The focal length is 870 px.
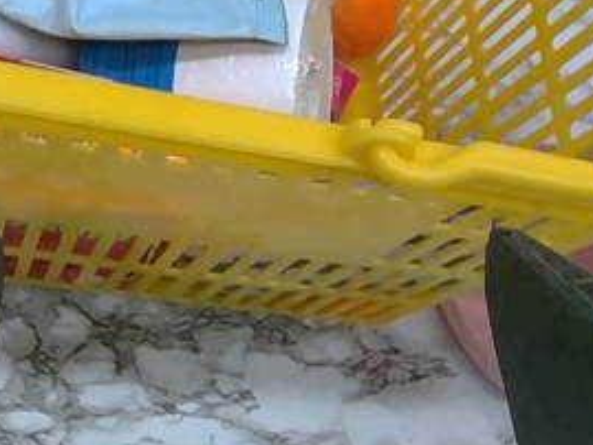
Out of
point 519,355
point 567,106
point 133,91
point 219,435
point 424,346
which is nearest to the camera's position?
point 519,355

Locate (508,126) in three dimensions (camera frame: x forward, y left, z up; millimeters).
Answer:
(425, -104, 48)

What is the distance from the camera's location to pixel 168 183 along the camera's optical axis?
298 millimetres

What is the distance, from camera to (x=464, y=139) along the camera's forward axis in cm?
46.2

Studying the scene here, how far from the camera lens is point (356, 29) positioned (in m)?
0.513

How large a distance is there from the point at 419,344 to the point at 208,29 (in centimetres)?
23.9

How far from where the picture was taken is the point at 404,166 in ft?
0.813

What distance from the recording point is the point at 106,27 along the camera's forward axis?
0.360 metres

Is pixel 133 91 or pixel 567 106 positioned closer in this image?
pixel 133 91

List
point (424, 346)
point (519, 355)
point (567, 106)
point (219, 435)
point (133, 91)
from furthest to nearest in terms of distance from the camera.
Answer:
point (424, 346)
point (219, 435)
point (567, 106)
point (133, 91)
point (519, 355)

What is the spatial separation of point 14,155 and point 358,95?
31.3 centimetres

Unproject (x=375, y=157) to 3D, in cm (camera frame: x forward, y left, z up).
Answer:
(24.7, -2.3, 1.9)

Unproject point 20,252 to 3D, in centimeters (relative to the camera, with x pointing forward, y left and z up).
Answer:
(37.8, 12.1, -1.3)

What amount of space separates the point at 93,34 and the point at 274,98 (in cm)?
8.2

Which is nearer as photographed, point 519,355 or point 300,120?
point 519,355

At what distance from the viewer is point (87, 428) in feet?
1.397

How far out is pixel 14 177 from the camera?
294mm

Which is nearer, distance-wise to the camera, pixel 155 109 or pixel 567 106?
pixel 155 109

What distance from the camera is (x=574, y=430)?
111mm

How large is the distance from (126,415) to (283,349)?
9.2 cm

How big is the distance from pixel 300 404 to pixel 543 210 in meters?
0.225

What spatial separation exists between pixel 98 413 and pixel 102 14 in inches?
7.68

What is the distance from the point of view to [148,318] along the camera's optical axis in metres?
0.459
